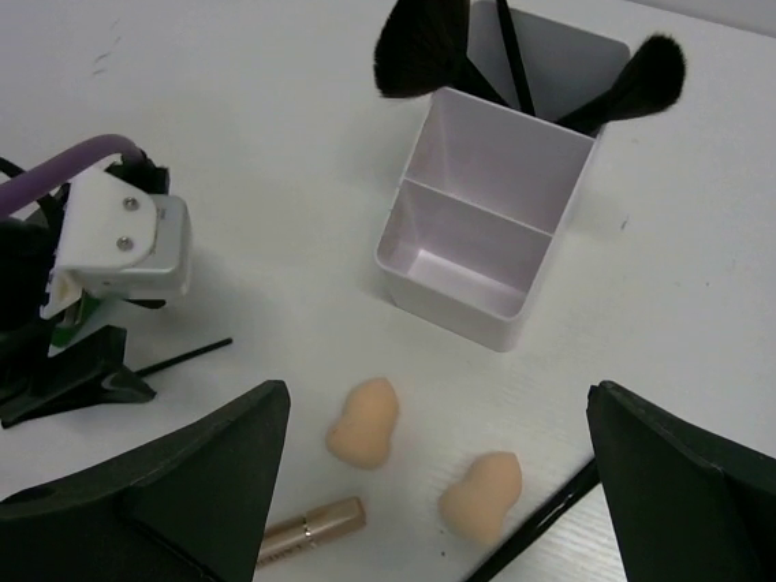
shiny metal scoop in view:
no
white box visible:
yes
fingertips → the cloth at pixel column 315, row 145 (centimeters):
not found
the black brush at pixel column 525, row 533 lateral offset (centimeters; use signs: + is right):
5.0
